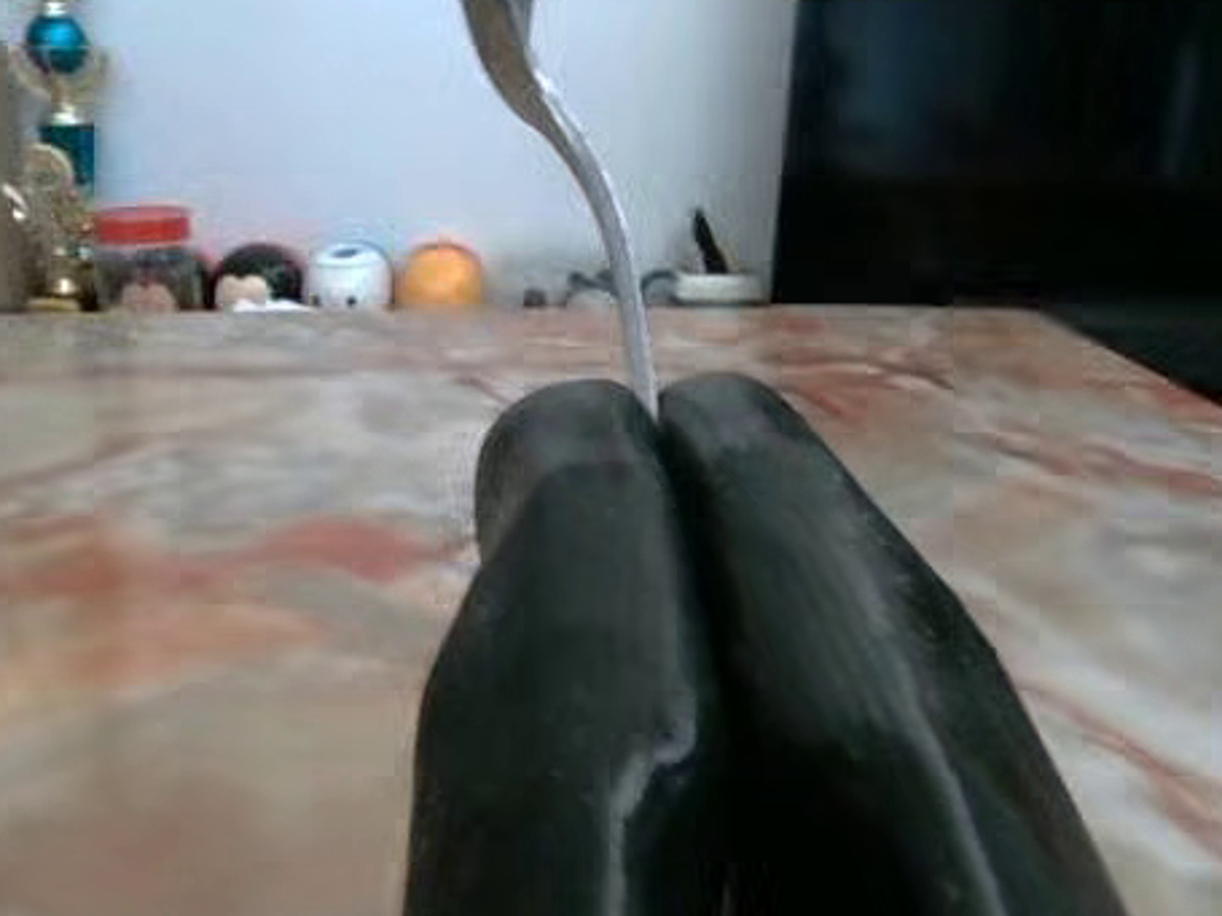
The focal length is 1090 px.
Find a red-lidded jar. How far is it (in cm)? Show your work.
Location: (143, 253)
Edge pixels: (95, 257), (197, 257)
Size in pixels = 197 − 95 = 102 px
Actual size ≈ 10.0 cm
Depth = focal length × actual size / size in pixels = 1090 × 10.0 / 102 = 106.9 cm
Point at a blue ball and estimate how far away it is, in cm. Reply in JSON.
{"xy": [55, 38], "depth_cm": 116.0}
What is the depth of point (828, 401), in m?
0.540
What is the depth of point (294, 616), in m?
0.340
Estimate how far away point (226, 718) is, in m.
0.288
